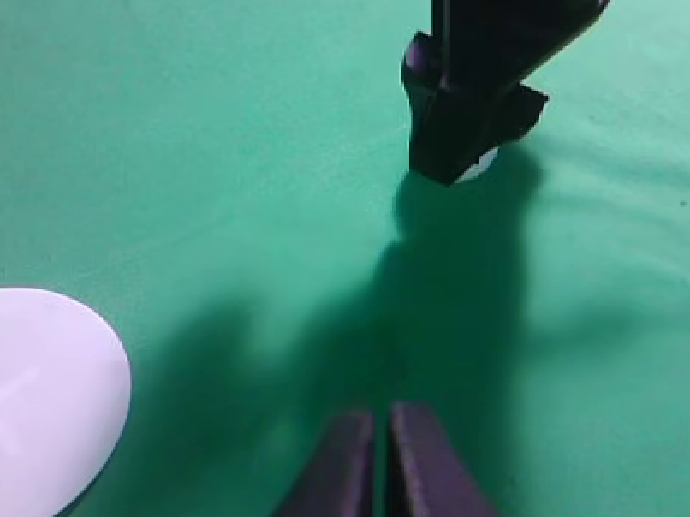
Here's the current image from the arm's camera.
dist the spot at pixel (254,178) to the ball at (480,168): 111 mm
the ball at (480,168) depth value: 394 mm
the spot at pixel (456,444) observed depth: 325 mm
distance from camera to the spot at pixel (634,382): 329 mm
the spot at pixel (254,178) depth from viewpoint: 417 mm
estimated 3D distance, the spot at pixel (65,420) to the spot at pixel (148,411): 33 mm
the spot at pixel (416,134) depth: 368 mm
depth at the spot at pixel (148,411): 352 mm
